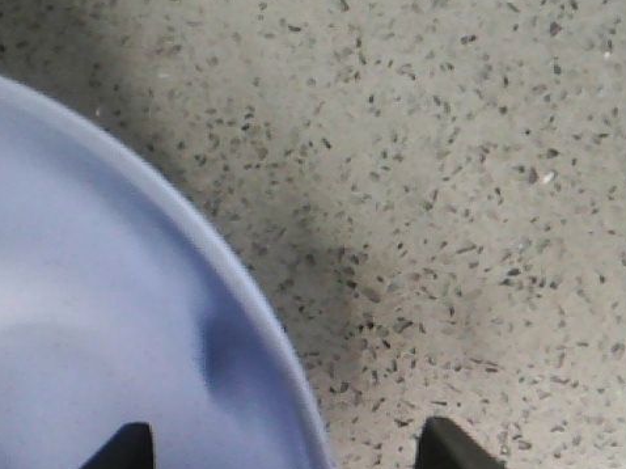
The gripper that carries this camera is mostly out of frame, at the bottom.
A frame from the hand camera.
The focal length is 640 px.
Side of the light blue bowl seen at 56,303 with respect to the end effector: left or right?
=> Left
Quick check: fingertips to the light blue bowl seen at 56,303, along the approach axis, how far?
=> 44 mm
